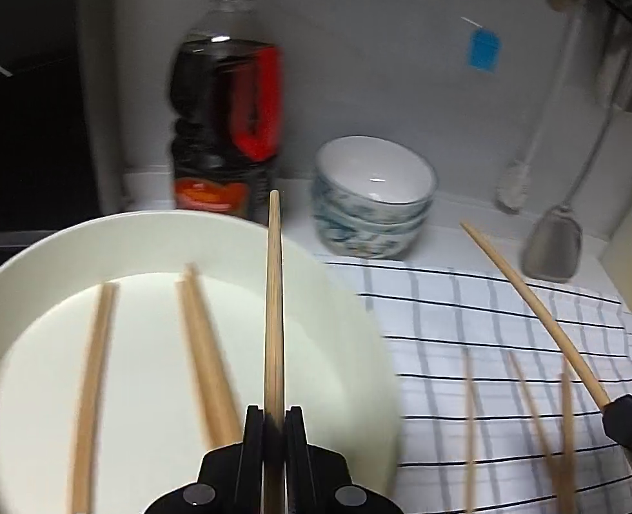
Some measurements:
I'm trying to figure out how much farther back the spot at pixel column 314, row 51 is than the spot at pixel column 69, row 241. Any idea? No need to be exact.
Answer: 4 in
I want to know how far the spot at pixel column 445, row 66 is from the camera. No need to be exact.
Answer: 15 in
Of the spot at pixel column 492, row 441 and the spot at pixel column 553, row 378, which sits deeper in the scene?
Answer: the spot at pixel column 553, row 378
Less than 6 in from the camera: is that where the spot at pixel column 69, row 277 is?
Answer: nope
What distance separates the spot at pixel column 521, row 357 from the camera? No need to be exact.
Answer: 14 in
